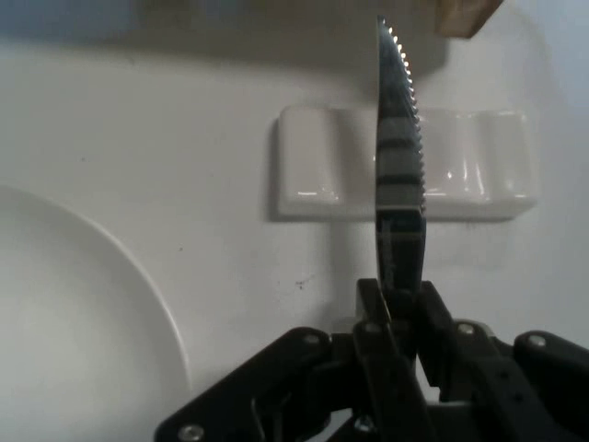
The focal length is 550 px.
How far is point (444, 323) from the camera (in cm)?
14.5
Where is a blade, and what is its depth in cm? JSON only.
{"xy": [399, 157], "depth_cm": 16.8}
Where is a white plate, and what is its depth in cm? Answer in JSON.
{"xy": [93, 370], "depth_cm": 20.4}
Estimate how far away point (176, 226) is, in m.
0.224
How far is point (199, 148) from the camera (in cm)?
23.2
